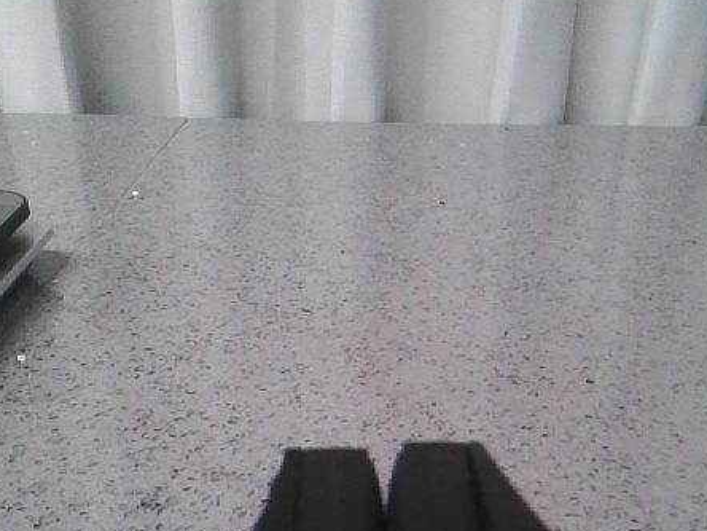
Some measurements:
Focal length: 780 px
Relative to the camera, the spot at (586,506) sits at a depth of 24.3 cm.
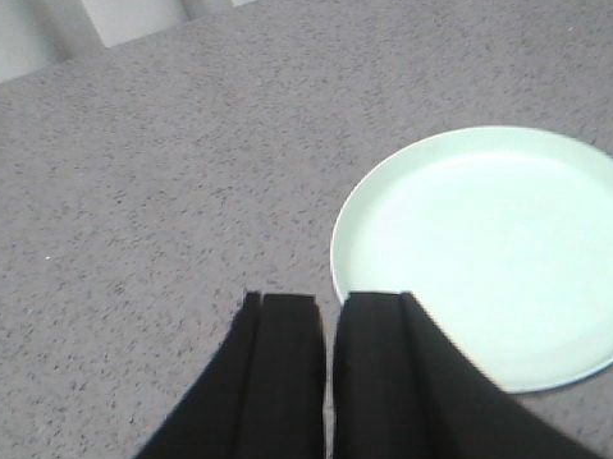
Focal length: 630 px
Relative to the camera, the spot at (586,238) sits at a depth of 36.1 cm.
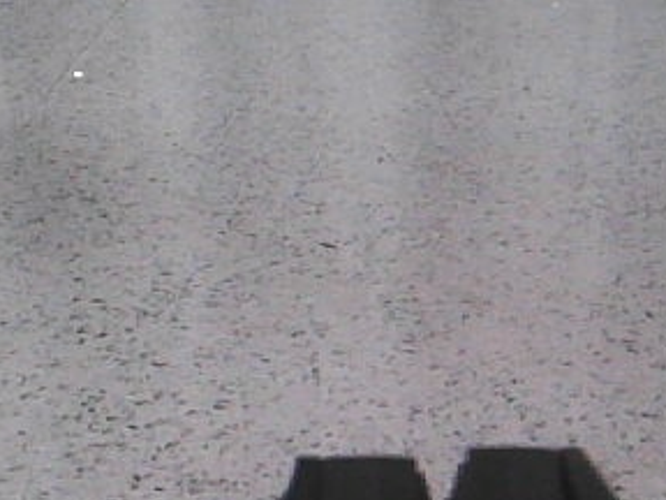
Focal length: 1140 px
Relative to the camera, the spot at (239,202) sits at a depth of 38.7 cm.
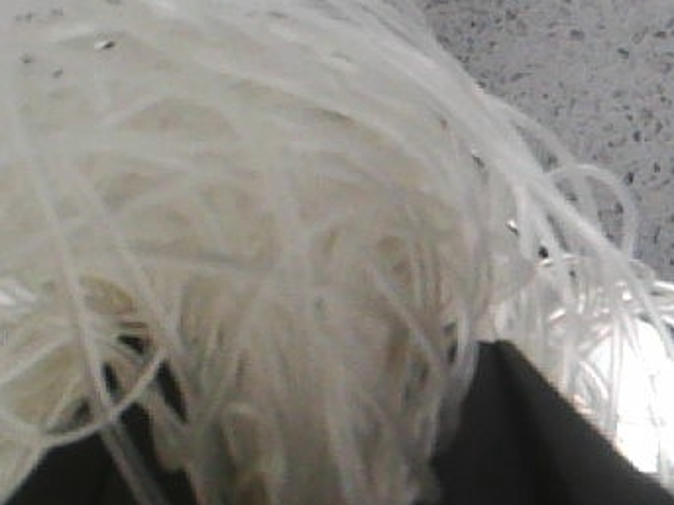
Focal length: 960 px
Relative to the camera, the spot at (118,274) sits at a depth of 10.1 cm.
